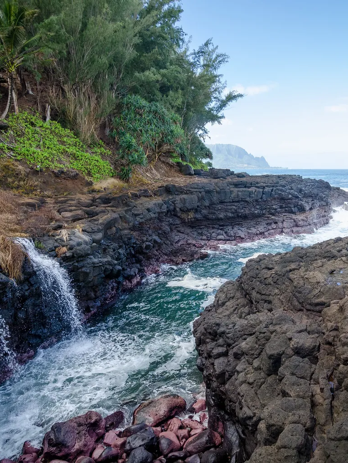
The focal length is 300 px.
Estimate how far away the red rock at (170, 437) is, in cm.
540.2
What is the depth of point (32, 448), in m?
5.492
